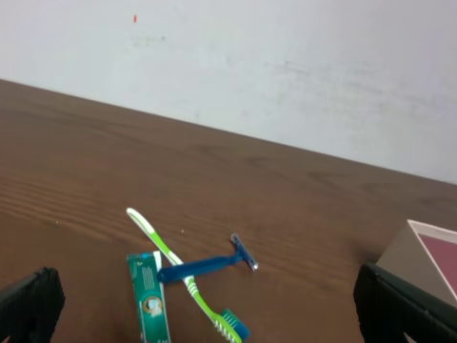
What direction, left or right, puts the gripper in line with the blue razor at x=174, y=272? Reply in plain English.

Compared with the jaws, the blue razor at x=174, y=272 is off to the left.

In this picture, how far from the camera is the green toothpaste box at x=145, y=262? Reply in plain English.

The green toothpaste box at x=145, y=262 sits 29.3 centimetres from the camera.

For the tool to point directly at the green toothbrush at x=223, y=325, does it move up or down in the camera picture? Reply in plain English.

In this camera frame, the fingers aim at the green toothbrush at x=223, y=325 once they move down.

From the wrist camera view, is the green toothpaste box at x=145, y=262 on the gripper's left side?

Yep

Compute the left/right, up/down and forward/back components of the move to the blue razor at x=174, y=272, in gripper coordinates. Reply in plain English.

Measured from the fingertips in the gripper's frame, the blue razor at x=174, y=272 lies 2.4 centimetres to the left, 13.7 centimetres down and 14.5 centimetres forward.

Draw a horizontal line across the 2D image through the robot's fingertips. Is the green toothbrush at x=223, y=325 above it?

Nope.

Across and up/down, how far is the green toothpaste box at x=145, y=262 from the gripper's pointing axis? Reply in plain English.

To center the green toothpaste box at x=145, y=262 on the tool axis, the gripper moves 5.3 centimetres to the left and 13.3 centimetres down.

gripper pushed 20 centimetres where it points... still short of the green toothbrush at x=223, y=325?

Nope

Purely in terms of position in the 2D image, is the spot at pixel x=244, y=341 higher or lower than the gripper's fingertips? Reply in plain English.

In the 2D image, the spot at pixel x=244, y=341 appears lower than the gripper's fingertips.

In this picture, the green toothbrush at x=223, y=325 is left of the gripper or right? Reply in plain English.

To center on the green toothbrush at x=223, y=325, the arm must translate right.

